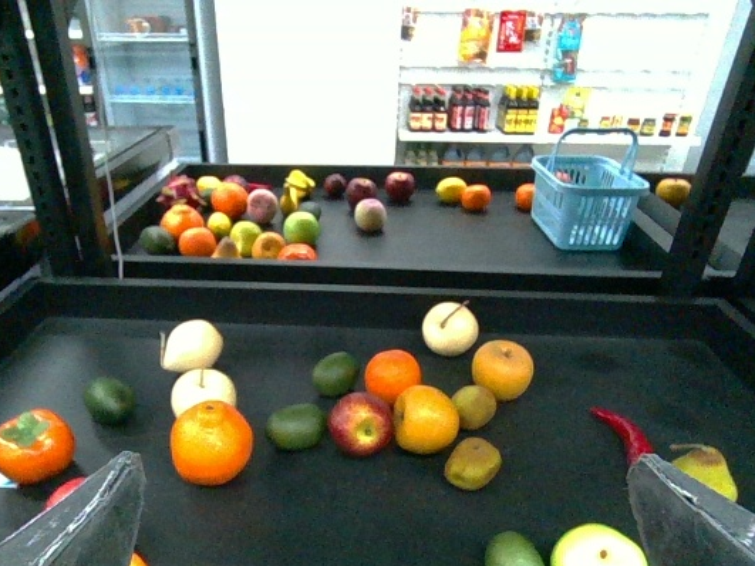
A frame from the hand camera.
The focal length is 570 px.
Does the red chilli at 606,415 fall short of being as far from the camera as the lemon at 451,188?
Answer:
yes
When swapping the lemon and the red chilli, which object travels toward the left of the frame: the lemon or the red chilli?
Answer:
the red chilli
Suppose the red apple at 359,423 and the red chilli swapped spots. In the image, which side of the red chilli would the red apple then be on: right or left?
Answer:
right
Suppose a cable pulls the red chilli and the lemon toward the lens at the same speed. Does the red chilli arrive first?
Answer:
yes
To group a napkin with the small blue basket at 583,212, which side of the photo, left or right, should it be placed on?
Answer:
right
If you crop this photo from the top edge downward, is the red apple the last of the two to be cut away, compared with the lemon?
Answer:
yes
